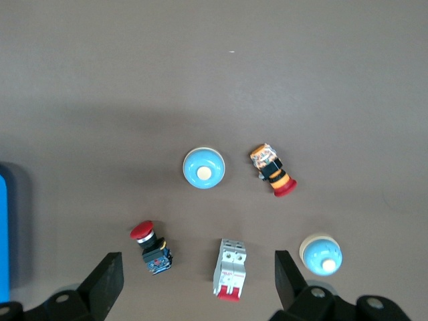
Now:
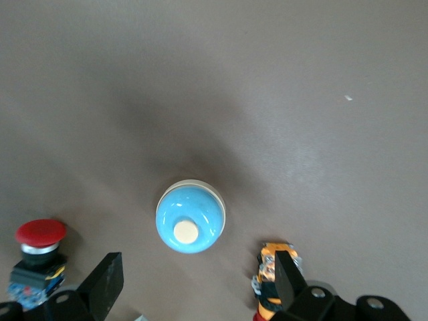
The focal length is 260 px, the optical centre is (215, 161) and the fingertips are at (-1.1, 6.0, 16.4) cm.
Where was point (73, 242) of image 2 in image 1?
[160, 226]
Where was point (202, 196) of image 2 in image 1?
[200, 152]
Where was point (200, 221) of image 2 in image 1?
[207, 164]
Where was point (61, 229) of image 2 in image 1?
[149, 224]
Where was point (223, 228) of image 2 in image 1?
[223, 162]
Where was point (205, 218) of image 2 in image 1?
[209, 161]
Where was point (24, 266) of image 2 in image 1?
[146, 250]
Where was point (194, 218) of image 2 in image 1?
[203, 164]
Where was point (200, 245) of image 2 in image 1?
[216, 176]
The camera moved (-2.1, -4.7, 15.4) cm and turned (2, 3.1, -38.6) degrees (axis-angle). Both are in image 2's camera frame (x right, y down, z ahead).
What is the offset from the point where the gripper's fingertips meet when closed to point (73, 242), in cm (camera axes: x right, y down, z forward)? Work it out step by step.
Same point in image 1: (160, 226)
Lens distortion: small
Without the rotation = (160, 226) rotated by (-2, -3.1, 38.6) degrees = (113, 182)
Shift in y = 182 − 242 = -60 px
Pixels from centre = 182 − 161 = 21 px
Depth = (focal length × move down − pixels from centre × move ahead) / shift = (260 × (-4.7) − 21 × 15.4) / (-60) = (-1222 − 323.4) / (-60) = -1545.4 / (-60) = 25.8 cm
Right of the camera ≈ -14.3 cm
Down from the camera ≈ 8.1 cm
Offset = (right, down, depth) − fingertips = (-14.3, 8.1, 25.8) − (-1.1, 6.0, 16.4) = (-13.2, 2.1, 9.4) cm
Between the fingers? no
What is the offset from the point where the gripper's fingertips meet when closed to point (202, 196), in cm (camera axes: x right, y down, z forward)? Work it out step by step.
Same point in image 1: (200, 152)
Lens distortion: small
Without the rotation = (200, 152) rotated by (-2, -3.1, 38.6) degrees = (193, 148)
Shift in y = 148 − 196 = -48 px
Pixels from centre = 148 − 161 = -13 px
Depth = (focal length × move down − pixels from centre × move ahead) / shift = (260 × (-4.7) − (-13) × 15.4) / (-48) = (-1222 − (-200.2)) / (-48) = -1021.8 / (-48) = 21.3 cm
Right of the camera = (x − centre x) × depth / focal length = (202 − 215) × 21.3 / 260 = -1.1 cm
Down from the camera = (y − centre y) × depth / focal length = (196 − 161) × 21.3 / 260 = 2.9 cm
Offset = (right, down, depth) − fingertips = (-1.1, 2.9, 21.3) − (-1.1, 6.0, 16.4) = (0.0, -3.1, 4.9) cm
Between the fingers? no
